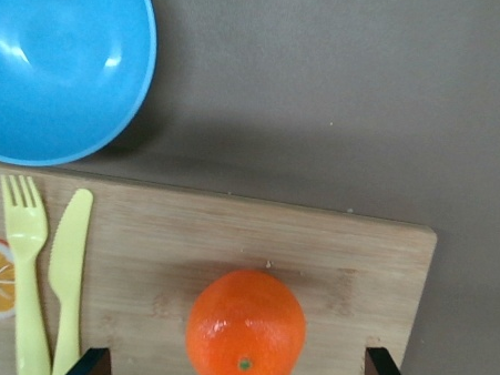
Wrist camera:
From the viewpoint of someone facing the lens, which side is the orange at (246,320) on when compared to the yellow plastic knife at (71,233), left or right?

Left

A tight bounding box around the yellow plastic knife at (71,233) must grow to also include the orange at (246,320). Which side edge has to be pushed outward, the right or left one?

Right

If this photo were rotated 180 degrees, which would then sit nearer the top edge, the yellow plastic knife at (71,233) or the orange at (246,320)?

The orange

